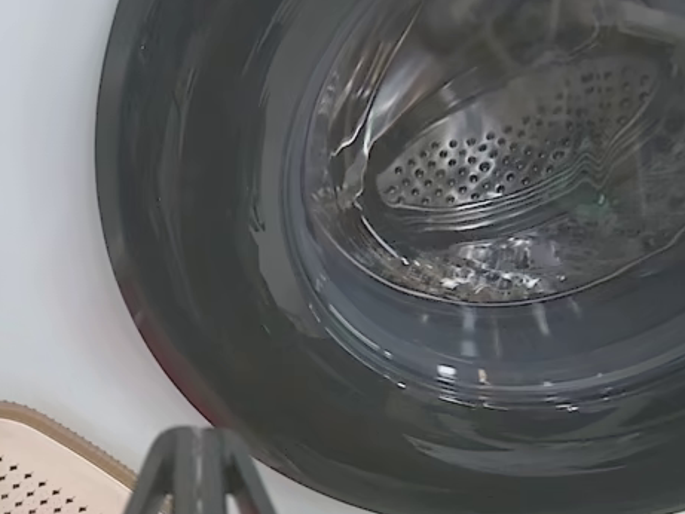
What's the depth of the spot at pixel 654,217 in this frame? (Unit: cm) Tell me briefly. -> The spot at pixel 654,217 sits 46.5 centimeters from the camera.
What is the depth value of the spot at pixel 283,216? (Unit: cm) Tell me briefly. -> Seen from the camera, the spot at pixel 283,216 lies at a depth of 42.0 centimeters.
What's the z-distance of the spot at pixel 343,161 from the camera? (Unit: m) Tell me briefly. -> The camera is separated from the spot at pixel 343,161 by 0.429 meters.
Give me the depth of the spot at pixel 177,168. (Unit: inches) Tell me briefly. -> From where the picture was taken, the spot at pixel 177,168 is about 14.9 inches away.
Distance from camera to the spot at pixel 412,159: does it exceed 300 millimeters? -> Yes
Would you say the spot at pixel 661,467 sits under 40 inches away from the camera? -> Yes
